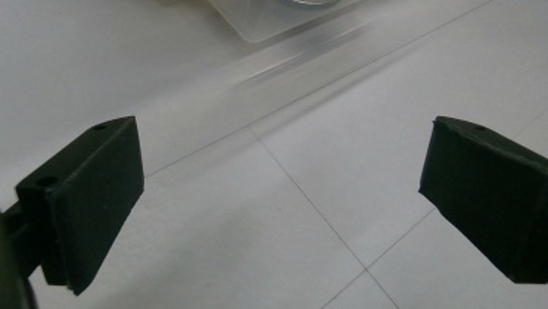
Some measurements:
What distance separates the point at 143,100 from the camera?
Approximately 6.8 in
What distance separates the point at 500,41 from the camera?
Approximately 10.0 in
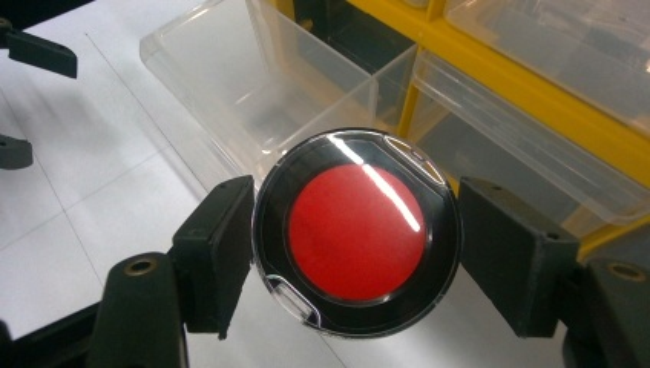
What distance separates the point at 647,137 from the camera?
Approximately 4.8 in
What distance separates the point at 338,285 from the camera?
Approximately 3.1 in
